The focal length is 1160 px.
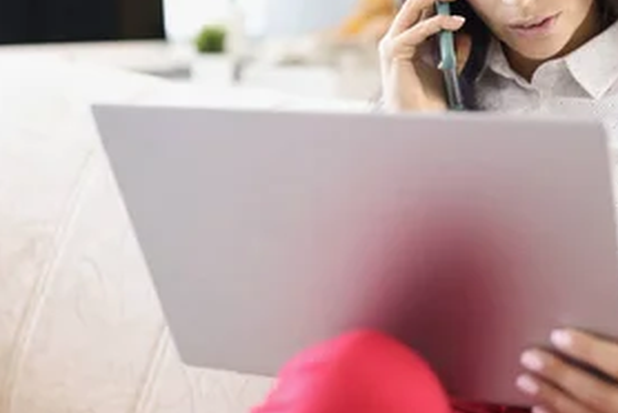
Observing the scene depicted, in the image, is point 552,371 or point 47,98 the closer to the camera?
point 552,371

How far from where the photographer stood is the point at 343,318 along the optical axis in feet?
2.80

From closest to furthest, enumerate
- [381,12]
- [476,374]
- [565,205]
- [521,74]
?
[565,205], [476,374], [521,74], [381,12]

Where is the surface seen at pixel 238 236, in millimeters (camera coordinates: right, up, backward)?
(-50, -22, -854)

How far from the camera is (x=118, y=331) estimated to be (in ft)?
4.44

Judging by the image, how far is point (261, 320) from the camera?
35.7 inches

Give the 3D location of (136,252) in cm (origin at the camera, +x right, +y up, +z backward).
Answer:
(-20, -5, -137)

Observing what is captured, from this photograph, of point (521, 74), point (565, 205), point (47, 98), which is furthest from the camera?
point (47, 98)

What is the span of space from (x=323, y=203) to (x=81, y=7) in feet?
8.42

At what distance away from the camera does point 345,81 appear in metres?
3.35

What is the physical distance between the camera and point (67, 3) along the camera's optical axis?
3.17 metres

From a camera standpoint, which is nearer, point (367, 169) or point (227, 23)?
point (367, 169)

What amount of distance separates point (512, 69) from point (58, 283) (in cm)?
60

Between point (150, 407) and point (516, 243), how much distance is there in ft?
2.29

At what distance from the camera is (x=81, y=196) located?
1.44 m

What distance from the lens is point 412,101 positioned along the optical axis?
119 cm

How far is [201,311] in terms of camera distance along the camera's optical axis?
3.09 ft

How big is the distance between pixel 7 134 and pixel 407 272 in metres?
0.87

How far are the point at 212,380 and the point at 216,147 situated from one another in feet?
1.74

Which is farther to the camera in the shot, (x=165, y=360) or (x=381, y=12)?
(x=381, y=12)

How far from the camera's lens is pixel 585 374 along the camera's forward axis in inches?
31.3

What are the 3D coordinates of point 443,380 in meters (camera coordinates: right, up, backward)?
(0.10, -0.13, -0.86)

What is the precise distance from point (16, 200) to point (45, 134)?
0.31 ft
